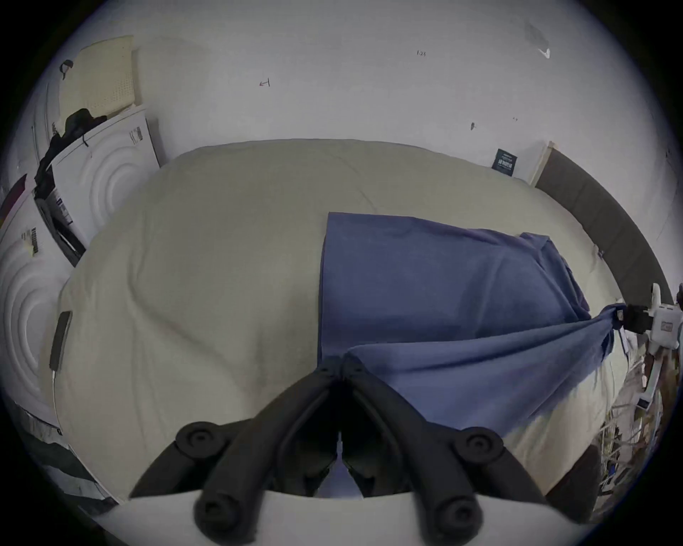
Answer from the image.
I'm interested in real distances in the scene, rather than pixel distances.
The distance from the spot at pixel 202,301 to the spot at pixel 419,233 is 34.2 cm.
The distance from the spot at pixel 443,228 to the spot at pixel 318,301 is 26.3 cm.
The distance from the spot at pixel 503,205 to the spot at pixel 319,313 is 65.0 cm.
